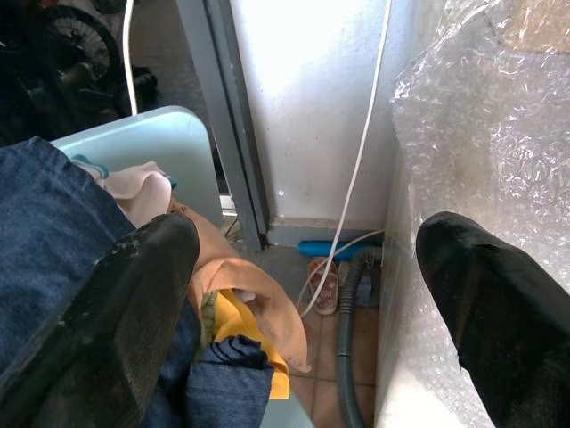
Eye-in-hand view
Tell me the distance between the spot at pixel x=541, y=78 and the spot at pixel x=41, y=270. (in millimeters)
241 millimeters.
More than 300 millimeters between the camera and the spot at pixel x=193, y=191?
Yep.
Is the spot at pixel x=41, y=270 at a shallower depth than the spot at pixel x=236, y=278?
Yep.
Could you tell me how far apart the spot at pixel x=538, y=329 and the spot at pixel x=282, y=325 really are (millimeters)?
261 millimeters.
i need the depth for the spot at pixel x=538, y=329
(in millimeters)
60 millimeters.
